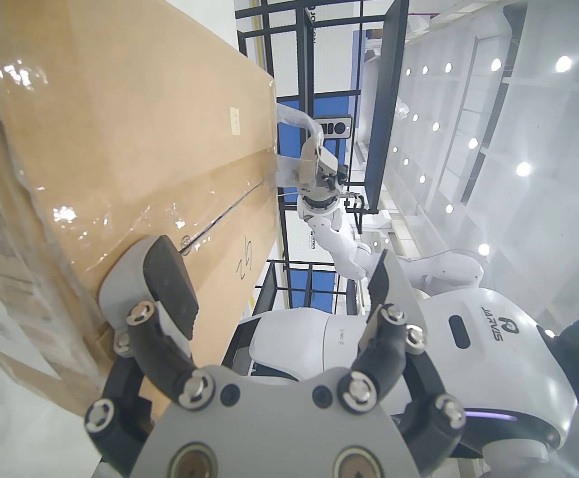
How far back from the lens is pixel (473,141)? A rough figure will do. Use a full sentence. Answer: In this image, the depth of pixel (473,141) is roughly 4.0 meters.
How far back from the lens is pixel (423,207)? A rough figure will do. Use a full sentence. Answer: In this image, the depth of pixel (423,207) is roughly 5.2 meters.
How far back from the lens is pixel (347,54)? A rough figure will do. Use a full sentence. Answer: In this image, the depth of pixel (347,54) is roughly 2.3 meters.
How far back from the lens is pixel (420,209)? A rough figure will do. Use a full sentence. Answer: In this image, the depth of pixel (420,209) is roughly 5.2 meters.
